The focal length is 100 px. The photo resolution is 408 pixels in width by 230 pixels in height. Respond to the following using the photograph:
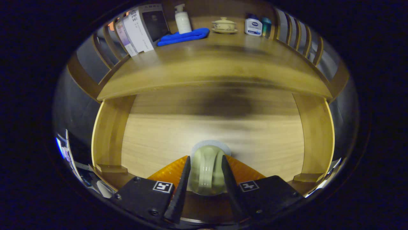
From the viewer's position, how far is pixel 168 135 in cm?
21.1

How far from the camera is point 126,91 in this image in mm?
117

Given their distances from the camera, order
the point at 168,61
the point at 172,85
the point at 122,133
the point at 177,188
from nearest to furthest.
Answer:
the point at 177,188, the point at 172,85, the point at 168,61, the point at 122,133

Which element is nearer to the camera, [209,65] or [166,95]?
[209,65]

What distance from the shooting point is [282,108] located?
21.3 cm

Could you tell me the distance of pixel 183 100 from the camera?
0.246m

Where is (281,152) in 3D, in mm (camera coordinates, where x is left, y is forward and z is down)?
(-167, 169, 92)

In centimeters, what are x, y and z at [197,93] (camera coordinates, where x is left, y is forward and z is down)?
(2.3, 25.2, -6.6)

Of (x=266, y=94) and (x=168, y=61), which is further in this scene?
(x=266, y=94)

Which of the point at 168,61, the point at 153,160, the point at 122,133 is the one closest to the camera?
the point at 168,61

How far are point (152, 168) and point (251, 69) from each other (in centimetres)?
27.6

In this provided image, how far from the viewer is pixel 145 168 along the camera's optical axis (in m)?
0.172

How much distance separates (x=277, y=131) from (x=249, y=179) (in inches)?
6.82

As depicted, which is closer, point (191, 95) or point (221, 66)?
point (221, 66)

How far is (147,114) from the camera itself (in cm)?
24.0

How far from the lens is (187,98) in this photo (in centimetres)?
24.8

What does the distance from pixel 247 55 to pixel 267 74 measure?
0.060 meters

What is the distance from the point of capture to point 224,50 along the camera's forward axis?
0.141 metres

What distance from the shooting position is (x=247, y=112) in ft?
0.714

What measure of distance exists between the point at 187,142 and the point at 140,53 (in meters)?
0.315

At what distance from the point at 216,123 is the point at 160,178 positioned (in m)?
0.163

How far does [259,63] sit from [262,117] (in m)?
0.137

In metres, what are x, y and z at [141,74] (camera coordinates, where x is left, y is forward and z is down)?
(0.108, 0.130, -0.080)
